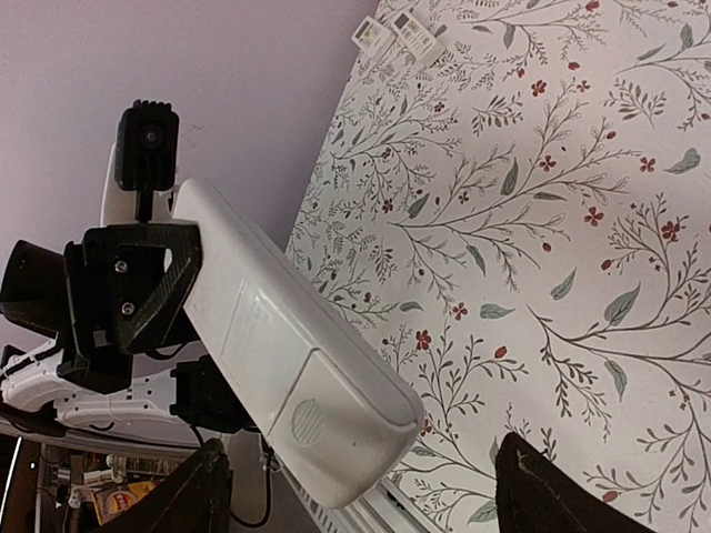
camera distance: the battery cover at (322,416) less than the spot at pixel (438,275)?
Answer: yes
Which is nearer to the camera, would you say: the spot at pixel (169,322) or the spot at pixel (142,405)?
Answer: In this photo, of the spot at pixel (169,322) and the spot at pixel (142,405), the one closer to the camera is the spot at pixel (169,322).
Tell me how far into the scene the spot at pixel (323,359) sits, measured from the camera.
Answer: As far as I can tell, the spot at pixel (323,359) is 96 mm from the camera.
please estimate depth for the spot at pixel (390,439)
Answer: As far as I can tell, the spot at pixel (390,439) is 85 mm from the camera.
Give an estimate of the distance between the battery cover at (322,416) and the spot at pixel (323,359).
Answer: As the crow flies, the battery cover at (322,416) to the spot at pixel (323,359) is 17 mm.
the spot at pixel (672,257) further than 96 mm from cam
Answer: yes
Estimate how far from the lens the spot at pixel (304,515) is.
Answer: The spot at pixel (304,515) sits 394 mm from the camera.
